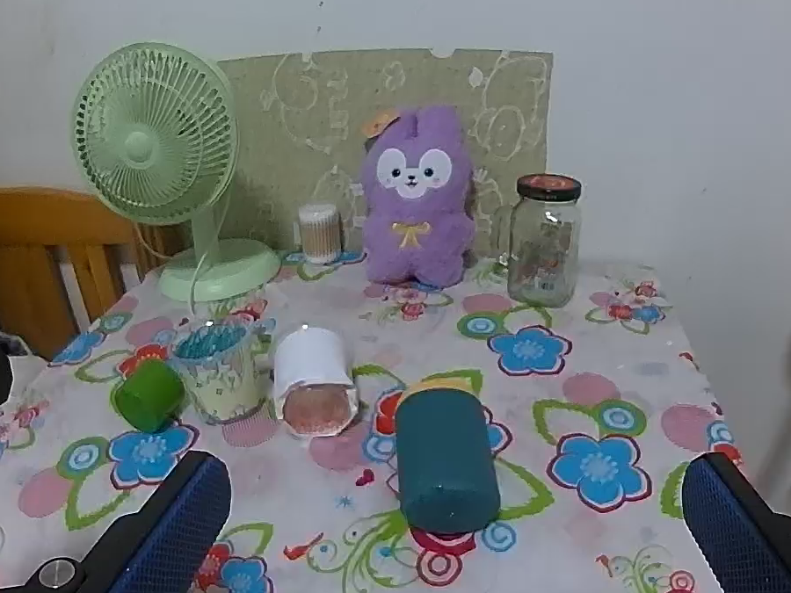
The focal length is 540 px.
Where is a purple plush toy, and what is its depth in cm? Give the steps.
Position in the image: (418, 231)
Edge pixels: (417, 110), (420, 281)
Size in pixels = √((420 − 417)² + (281 − 110)²) = 171 px
Actual size ≈ 22.2 cm
Distance from the camera = focal length × actual size ÷ size in pixels = 540 × 22.2 ÷ 171 = 70.1 cm
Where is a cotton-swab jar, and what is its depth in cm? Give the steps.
Position in the image: (321, 227)
Edge pixels: (319, 203), (319, 263)
Size in pixels = 263 − 203 = 60 px
Actual size ≈ 8.6 cm
Distance from the camera = focal length × actual size ÷ size in pixels = 540 × 8.6 ÷ 60 = 77.4 cm
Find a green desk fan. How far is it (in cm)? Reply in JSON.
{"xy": [150, 124], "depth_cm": 49.7}
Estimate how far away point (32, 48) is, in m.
0.645
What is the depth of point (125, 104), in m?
0.486
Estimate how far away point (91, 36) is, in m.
0.642
